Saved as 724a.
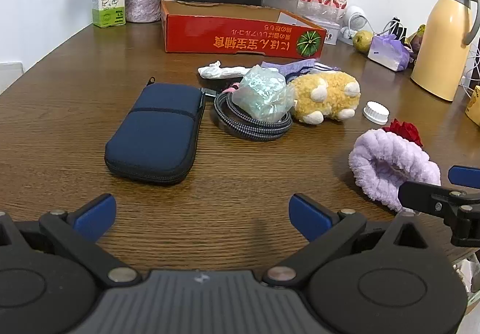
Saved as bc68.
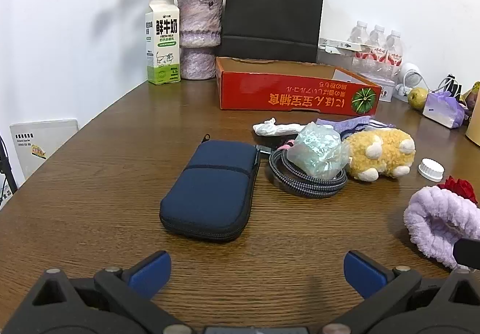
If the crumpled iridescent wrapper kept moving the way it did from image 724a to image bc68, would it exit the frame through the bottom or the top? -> the bottom
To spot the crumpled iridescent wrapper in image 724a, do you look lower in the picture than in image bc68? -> no
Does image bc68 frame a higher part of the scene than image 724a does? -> yes
